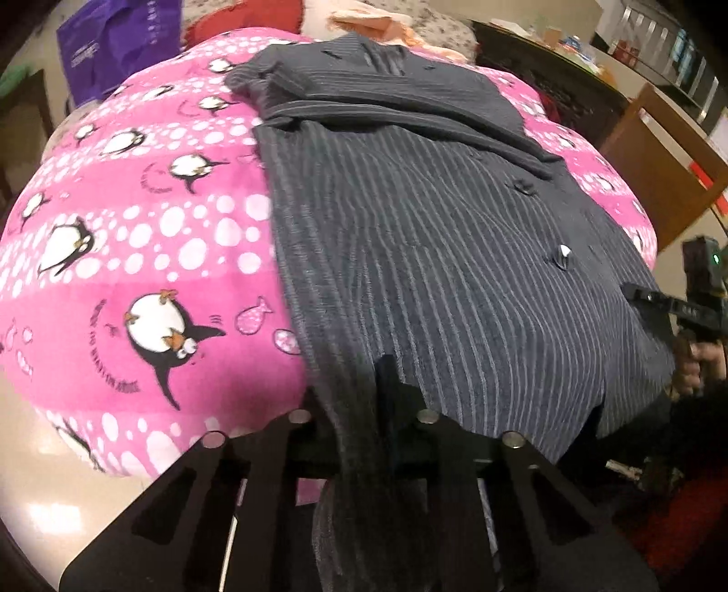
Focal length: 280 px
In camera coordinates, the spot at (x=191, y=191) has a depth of 6 in.
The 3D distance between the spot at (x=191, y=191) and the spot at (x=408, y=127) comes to 8 in.
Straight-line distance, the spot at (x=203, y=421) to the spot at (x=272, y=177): 6 in.
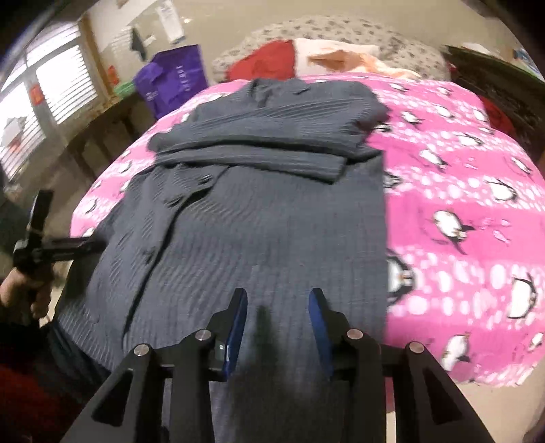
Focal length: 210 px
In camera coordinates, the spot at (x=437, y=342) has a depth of 5 in.
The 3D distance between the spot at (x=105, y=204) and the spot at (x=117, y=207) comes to 4 in.
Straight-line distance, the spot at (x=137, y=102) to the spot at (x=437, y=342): 95 in.
